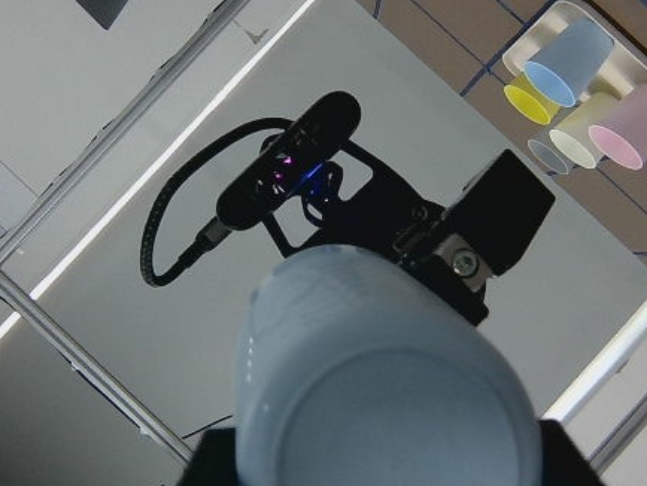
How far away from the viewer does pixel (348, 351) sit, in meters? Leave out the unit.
0.133
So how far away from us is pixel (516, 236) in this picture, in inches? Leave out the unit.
9.1
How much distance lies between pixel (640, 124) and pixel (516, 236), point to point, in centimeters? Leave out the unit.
64.4
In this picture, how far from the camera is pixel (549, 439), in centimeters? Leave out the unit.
14.3
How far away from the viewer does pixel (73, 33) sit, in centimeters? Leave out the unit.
260.9
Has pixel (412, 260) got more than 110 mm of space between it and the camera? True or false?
true
